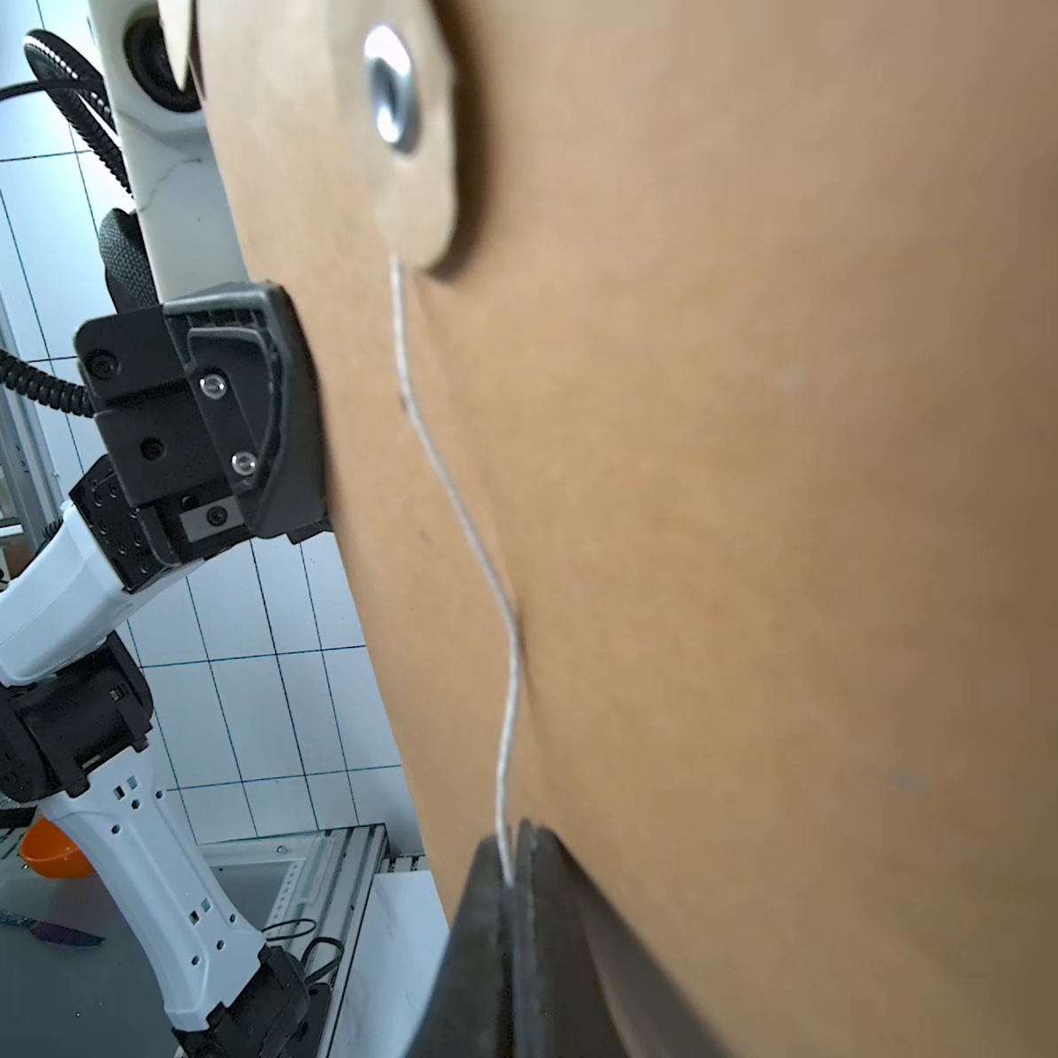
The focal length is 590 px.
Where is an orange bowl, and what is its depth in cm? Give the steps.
Pixel: (53, 853)
Endpoints: (27, 830), (74, 877)
Span in pixels = √((74 − 27)² + (877 − 830)²) = 66 px
Physical span ≈ 8.4 cm
Depth = focal length × physical span ÷ span in pixels = 590 × 8.4 ÷ 66 = 75.1 cm
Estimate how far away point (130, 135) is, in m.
0.164
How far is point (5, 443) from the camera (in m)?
0.603
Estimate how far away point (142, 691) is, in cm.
41.4
